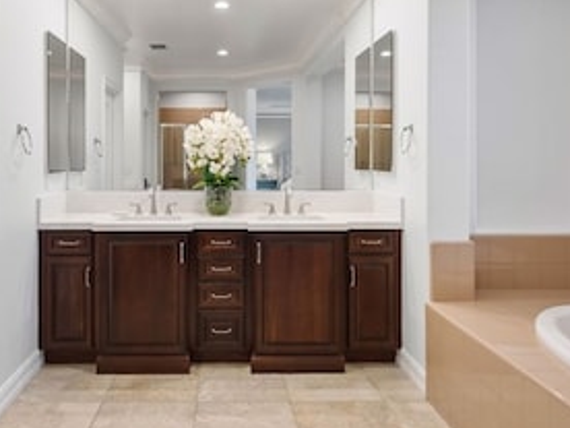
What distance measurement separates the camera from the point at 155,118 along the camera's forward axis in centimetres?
357

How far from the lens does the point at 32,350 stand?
3.02m

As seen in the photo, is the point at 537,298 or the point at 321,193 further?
the point at 321,193

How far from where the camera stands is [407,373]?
3275 millimetres

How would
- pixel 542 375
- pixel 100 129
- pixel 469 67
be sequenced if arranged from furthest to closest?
pixel 100 129, pixel 469 67, pixel 542 375

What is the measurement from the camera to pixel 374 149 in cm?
354

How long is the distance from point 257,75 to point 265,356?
1.80 m

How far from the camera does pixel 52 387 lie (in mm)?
2903

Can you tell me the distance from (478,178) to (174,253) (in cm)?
182

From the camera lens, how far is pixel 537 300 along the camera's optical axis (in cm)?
308

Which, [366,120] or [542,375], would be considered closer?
[542,375]

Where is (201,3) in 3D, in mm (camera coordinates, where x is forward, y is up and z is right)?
(3468, 1408, -569)

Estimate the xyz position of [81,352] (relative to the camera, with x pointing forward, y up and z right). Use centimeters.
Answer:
(322, -82, -124)

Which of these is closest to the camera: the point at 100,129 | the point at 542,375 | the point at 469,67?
the point at 542,375

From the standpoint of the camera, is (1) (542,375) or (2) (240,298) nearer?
(1) (542,375)

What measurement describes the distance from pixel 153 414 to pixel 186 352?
573 millimetres

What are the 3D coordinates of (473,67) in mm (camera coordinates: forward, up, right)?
(3195, 847, 1046)

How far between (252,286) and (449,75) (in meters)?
1.59

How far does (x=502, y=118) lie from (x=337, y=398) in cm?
183

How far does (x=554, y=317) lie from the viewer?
8.74 ft

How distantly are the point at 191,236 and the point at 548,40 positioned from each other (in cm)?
237

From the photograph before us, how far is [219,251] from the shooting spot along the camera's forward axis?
3.21 metres

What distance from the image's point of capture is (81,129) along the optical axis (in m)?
3.37
